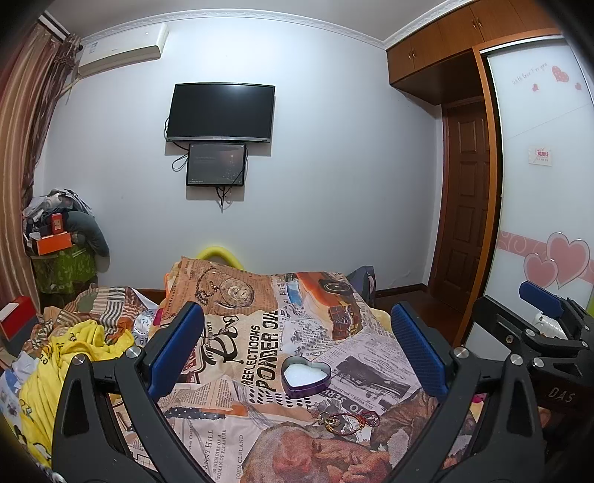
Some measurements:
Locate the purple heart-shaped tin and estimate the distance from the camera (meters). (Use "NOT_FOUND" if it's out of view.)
(305, 376), 0.39 m
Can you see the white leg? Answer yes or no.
no
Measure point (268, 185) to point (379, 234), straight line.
They're about 1.04 m apart.
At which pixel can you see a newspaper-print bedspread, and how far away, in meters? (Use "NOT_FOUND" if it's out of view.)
(238, 342), 0.49 m
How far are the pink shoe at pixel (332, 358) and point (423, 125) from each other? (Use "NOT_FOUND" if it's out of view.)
NOT_FOUND
